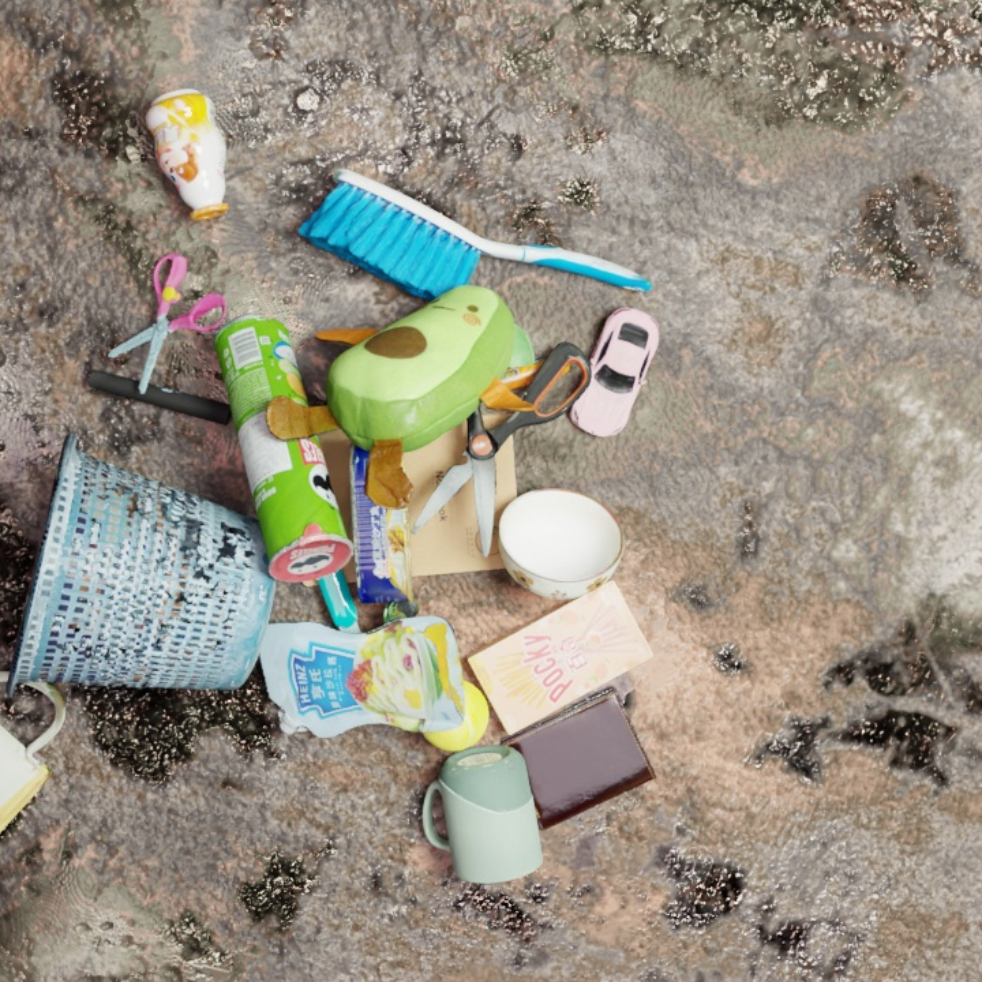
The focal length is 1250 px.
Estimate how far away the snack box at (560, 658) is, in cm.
117.7
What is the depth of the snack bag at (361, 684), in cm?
113.8
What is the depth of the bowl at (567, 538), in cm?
114.2
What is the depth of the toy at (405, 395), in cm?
105.8
